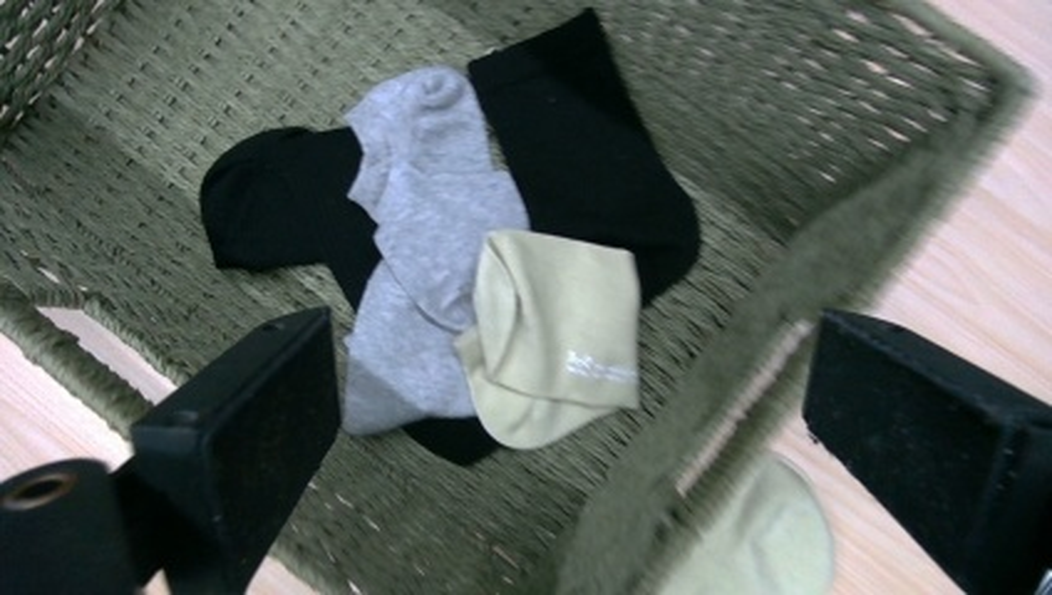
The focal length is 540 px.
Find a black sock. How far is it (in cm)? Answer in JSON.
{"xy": [584, 137], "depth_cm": 27.6}
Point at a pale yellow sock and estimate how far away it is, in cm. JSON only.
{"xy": [559, 335], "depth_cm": 25.2}
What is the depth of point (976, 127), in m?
0.168
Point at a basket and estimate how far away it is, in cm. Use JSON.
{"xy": [795, 286], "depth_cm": 21.9}
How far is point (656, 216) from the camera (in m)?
0.270
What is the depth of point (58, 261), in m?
0.237
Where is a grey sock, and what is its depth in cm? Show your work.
Pixel: (427, 224)
Edges: (436, 65), (436, 415)
Span in the image = 415 - 65 = 350 px
Real span ≈ 17.4 cm
Depth = focal length · real span / span in the image = 540 · 17.4 / 350 = 26.8 cm
